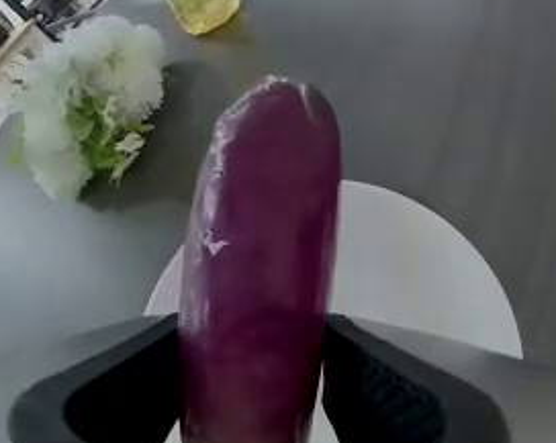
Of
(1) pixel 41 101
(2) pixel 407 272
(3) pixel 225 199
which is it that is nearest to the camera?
(3) pixel 225 199

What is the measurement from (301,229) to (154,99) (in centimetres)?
19.5

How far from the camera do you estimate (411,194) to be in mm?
128

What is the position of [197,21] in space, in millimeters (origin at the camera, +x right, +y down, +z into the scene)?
(-71, -177, 234)

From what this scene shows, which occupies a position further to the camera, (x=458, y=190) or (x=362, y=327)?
(x=458, y=190)

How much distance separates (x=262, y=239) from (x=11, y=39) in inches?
78.69

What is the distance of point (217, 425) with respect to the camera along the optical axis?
82mm

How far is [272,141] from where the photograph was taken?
0.263ft

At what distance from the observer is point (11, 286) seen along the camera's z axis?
0.219m

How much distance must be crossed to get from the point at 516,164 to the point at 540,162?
11mm

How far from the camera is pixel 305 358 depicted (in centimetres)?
8.5

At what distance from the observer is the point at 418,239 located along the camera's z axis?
114 mm

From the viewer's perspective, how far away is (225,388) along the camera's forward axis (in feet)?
0.260

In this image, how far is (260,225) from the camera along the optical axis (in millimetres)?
79

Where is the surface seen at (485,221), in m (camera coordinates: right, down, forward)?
(0.082, 0.002, 0.113)

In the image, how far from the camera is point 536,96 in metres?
0.118

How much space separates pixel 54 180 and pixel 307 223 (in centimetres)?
21.3

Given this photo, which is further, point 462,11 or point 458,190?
point 462,11

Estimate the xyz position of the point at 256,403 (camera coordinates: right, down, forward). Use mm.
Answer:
(-5, 49, 80)

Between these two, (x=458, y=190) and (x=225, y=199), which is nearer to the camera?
(x=225, y=199)

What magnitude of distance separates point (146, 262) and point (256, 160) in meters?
0.124

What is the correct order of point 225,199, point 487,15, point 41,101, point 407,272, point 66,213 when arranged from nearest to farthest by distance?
1. point 225,199
2. point 407,272
3. point 487,15
4. point 41,101
5. point 66,213

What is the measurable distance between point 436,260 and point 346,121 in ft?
0.275
